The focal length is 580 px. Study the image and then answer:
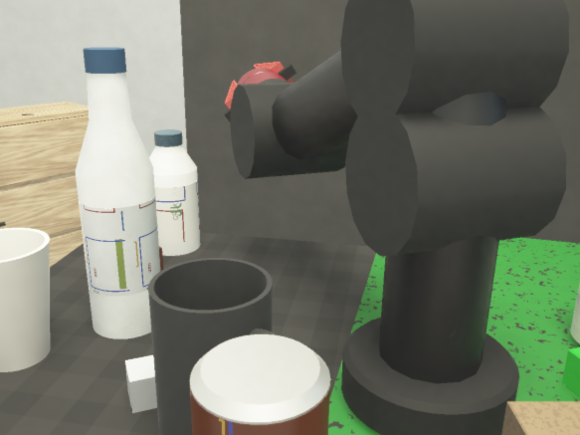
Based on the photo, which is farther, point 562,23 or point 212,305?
point 212,305

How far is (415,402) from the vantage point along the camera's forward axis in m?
0.353

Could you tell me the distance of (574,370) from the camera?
0.415m

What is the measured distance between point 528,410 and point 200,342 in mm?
169

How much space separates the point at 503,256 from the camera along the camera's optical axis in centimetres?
64.9

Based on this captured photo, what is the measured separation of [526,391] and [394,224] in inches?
7.44

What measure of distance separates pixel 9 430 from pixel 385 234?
0.274 metres

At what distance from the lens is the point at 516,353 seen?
0.465 meters

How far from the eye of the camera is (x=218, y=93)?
3.204 feet

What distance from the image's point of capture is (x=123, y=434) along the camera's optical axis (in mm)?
376

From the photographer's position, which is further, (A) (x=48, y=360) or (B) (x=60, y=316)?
(B) (x=60, y=316)

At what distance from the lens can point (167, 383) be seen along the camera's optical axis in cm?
32.6

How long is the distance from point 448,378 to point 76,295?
358 millimetres

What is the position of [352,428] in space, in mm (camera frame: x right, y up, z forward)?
(41, -138, 381)

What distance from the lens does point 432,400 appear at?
0.354 metres

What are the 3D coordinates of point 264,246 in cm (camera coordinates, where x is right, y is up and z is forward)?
(-3.0, -3.3, 67.2)
